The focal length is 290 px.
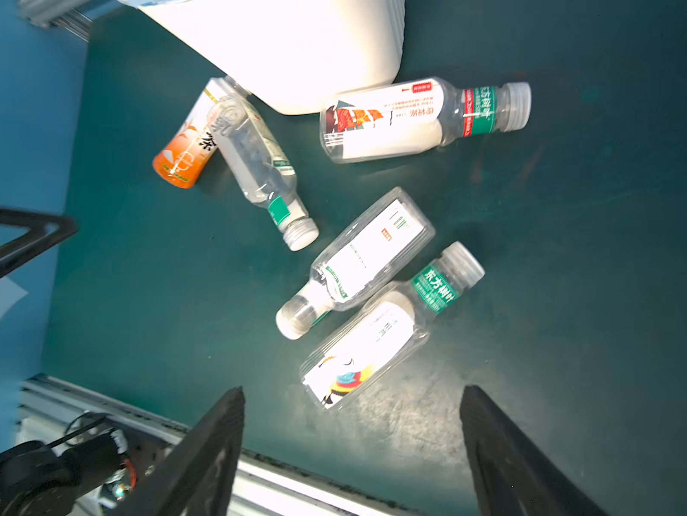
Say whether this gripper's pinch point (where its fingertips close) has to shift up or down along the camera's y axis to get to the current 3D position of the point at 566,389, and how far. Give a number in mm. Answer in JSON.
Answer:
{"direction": "down", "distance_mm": 67}

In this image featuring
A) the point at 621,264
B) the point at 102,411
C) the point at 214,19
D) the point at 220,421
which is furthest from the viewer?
the point at 102,411

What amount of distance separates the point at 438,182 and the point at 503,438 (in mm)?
283

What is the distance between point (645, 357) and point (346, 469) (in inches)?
12.07

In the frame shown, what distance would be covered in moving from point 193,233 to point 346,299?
29.6cm

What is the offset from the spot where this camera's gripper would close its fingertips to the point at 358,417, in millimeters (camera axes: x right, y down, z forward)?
(18, 125, 245)

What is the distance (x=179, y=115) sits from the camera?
48.9 centimetres

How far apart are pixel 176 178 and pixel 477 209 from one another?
41.0 cm

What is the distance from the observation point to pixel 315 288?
0.328 metres

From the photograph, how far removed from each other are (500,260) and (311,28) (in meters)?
0.273

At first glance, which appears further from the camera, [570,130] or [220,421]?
[570,130]

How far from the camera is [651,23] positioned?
25.0cm

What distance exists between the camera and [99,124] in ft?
1.902

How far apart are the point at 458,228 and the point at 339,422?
248mm

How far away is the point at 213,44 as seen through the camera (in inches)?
10.50

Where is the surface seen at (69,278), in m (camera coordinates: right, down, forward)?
(-0.542, 0.037, 0.584)

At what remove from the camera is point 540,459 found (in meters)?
0.066

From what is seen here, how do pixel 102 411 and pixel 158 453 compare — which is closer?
pixel 158 453

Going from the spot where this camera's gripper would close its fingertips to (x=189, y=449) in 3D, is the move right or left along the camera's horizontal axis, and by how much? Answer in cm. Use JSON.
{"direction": "left", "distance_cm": 3.8}

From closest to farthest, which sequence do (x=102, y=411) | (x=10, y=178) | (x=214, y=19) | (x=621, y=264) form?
1. (x=214, y=19)
2. (x=621, y=264)
3. (x=102, y=411)
4. (x=10, y=178)

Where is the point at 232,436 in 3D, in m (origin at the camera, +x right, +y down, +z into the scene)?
(-0.035, 0.052, 0.095)

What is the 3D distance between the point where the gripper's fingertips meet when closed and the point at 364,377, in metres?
0.195

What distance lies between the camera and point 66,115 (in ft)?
1.979

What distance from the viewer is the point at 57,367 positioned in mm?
579

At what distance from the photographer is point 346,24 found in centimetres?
24.1

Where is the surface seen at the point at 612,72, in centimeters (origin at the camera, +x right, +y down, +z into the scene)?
(25.7, -16.5, 26.0)

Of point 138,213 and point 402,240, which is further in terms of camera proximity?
point 138,213
